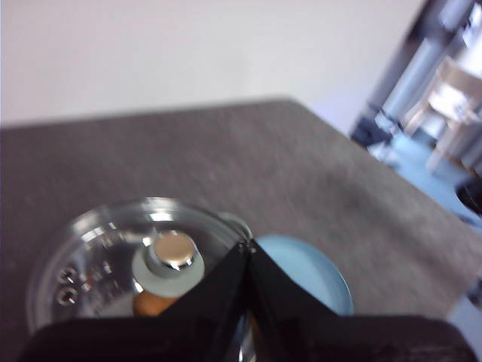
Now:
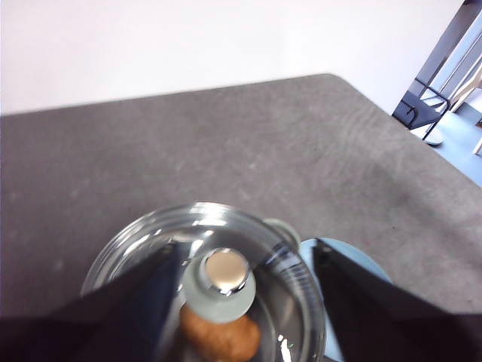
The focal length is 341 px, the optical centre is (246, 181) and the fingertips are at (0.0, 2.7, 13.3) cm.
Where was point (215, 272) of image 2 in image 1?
[164, 251]
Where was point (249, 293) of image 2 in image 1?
[197, 271]
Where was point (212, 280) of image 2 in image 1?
[162, 258]
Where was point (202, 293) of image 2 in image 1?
[154, 274]
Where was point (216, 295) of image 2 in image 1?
[166, 273]
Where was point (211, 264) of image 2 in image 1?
[160, 245]
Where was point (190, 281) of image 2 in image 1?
[141, 263]
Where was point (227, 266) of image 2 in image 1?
[175, 246]
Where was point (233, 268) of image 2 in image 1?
[181, 248]
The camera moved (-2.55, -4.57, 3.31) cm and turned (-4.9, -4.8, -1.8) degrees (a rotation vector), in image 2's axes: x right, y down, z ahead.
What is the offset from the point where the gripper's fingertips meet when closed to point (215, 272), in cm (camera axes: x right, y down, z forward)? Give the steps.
In image 1: (164, 251)
Lens distortion: small
Without the rotation = (164, 251) rotated by (4.9, 4.8, 1.8) degrees = (193, 218)
Shift in y = 218 - 272 = -54 px
Pixels from centre = 218 - 181 = 37 px
Depth = (focal length × move down - pixels from centre × move ahead) / shift = (341 × (-4.57) - 37 × 3.31) / (-54) = (-1558.37 - 122.47) / (-54) = -1680.84 / (-54) = 31.1 cm
Right of the camera = (x - centre x) × depth / focal length = (215 - 246) × 31.1 / 341 = -2.8 cm
Down from the camera = (y - centre y) × depth / focal length = (272 - 181) × 31.1 / 341 = 8.3 cm
From the fingertips = (right, down, depth) - fingertips = (-2.8, 8.3, 31.1) - (0.0, 2.7, 13.3) = (-2.8, 5.6, 17.8) cm
Between the fingers? no
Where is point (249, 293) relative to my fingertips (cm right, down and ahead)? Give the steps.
In image 1: (197, 271)
Lens distortion: small
Without the rotation = (197, 271) rotated by (4.9, 4.8, 1.8) degrees = (224, 239)
Shift in y = 239 - 293 = -54 px
Pixels from centre = 239 - 181 = 58 px
Depth = (focal length × move down - pixels from centre × move ahead) / shift = (341 × (-4.57) - 58 × 3.31) / (-54) = (-1558.37 - 191.98) / (-54) = -1750.35 / (-54) = 32.4 cm
Right of the camera = (x - centre x) × depth / focal length = (249 - 246) × 32.4 / 341 = 0.3 cm
Down from the camera = (y - centre y) × depth / focal length = (293 - 181) × 32.4 / 341 = 10.6 cm
From the fingertips = (right, down, depth) - fingertips = (0.3, 10.6, 32.4) - (0.0, 2.7, 13.3) = (0.3, 7.9, 19.1) cm
Between the fingers? no
